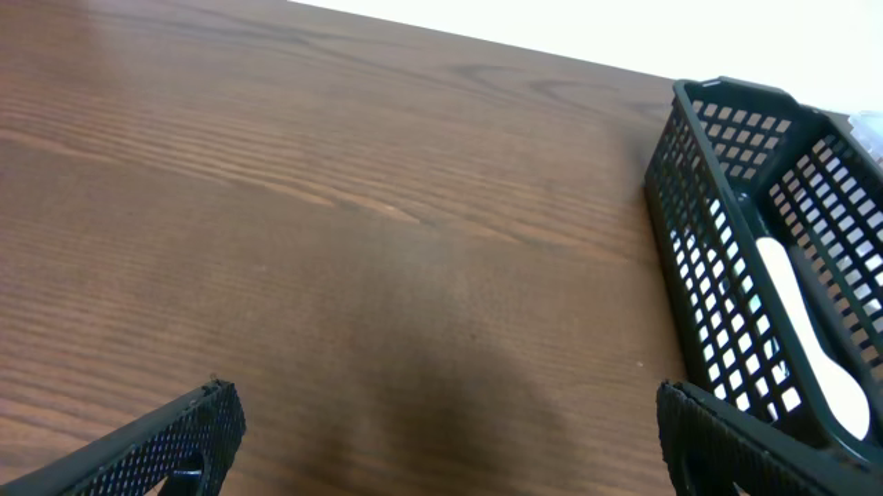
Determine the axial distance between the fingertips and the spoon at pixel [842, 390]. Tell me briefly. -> Around 12.7 cm to go.
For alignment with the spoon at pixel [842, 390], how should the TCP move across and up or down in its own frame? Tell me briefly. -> Shift 23.5 cm right and 11.8 cm down.
